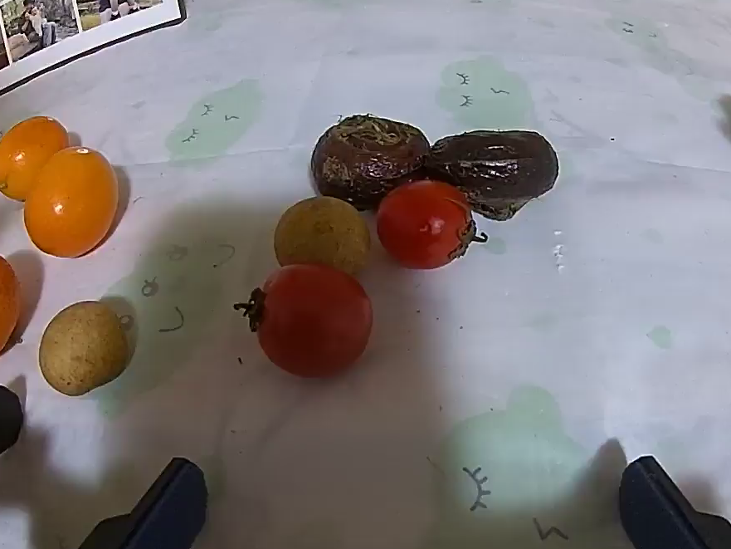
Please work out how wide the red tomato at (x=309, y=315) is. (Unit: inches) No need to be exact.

My estimate is 1 inch.

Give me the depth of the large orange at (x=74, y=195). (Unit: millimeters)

143 millimeters or so.

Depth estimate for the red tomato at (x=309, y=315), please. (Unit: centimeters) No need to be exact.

Roughly 12 centimeters.

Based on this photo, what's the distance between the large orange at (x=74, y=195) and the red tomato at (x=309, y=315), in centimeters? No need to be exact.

Close to 10 centimeters.

